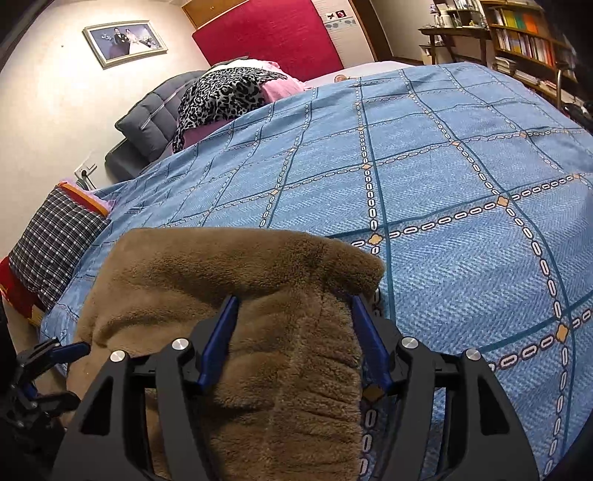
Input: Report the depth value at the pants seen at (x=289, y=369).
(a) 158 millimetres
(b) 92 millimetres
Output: (b)
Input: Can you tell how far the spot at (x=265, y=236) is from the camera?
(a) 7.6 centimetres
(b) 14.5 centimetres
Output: (b)
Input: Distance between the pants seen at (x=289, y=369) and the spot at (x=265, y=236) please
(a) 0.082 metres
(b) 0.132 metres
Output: (a)
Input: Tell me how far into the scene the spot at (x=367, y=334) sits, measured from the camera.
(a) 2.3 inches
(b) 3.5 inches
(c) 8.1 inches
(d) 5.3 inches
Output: (b)
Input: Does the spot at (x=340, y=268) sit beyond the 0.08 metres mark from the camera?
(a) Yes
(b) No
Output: (a)
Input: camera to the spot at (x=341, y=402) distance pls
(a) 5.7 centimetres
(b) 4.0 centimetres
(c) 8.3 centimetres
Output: (c)
